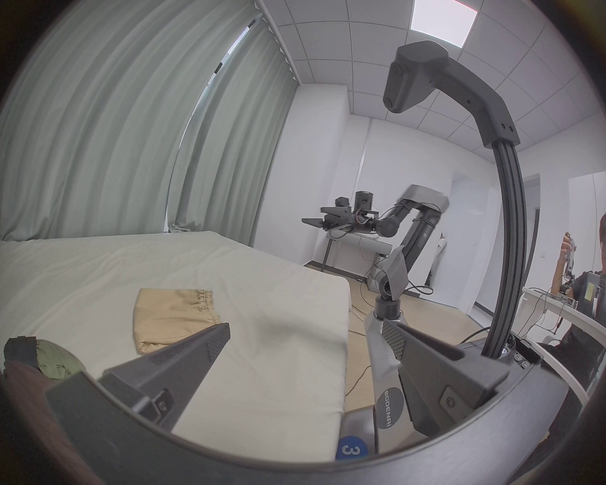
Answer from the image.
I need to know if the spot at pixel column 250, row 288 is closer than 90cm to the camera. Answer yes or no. yes
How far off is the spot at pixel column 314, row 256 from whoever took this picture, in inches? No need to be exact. About 112in from the camera.
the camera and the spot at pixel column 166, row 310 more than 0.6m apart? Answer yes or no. no
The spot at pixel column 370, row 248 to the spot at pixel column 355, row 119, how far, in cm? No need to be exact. I get 242cm.
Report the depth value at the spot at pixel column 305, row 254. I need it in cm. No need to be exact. I'd say 248cm.
